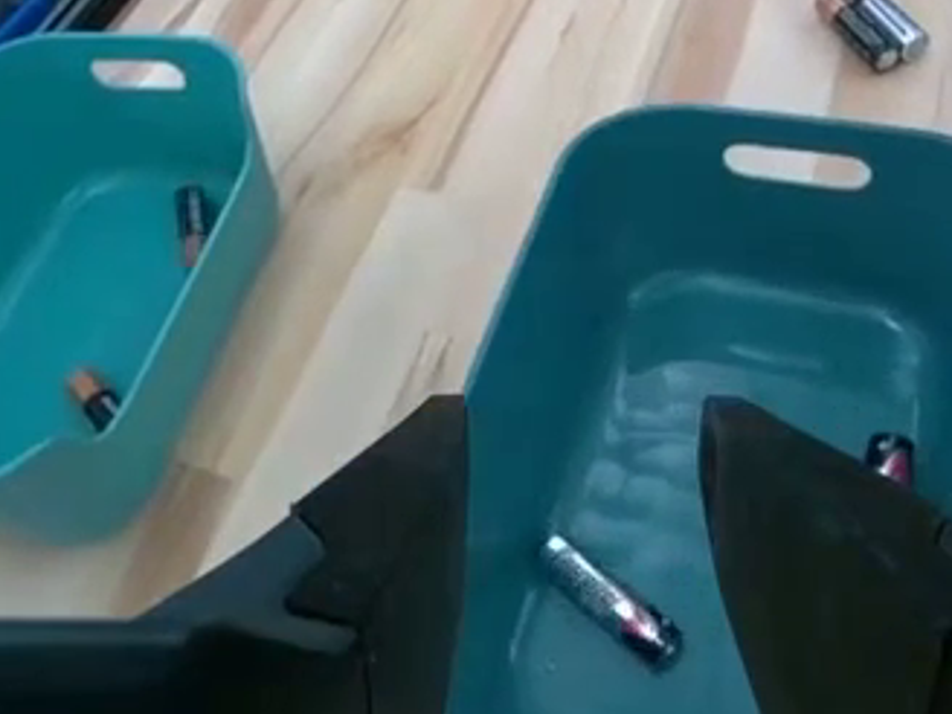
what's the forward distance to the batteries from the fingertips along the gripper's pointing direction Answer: 14.5 cm
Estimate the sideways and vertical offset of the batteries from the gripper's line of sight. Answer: right: 2.4 cm, down: 13.6 cm
